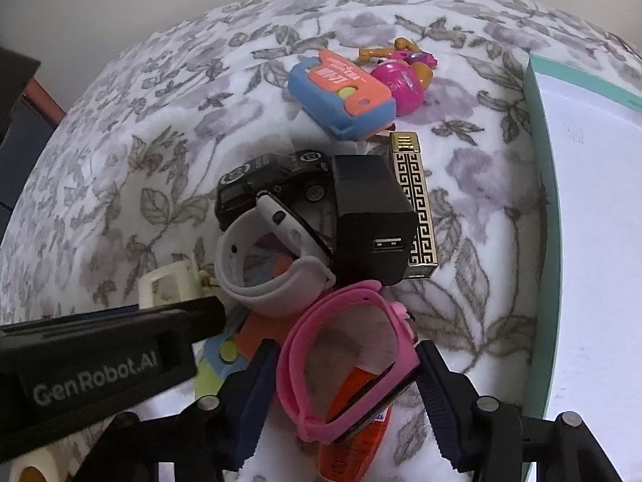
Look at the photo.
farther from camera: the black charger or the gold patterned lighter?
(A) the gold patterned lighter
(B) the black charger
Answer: (A)
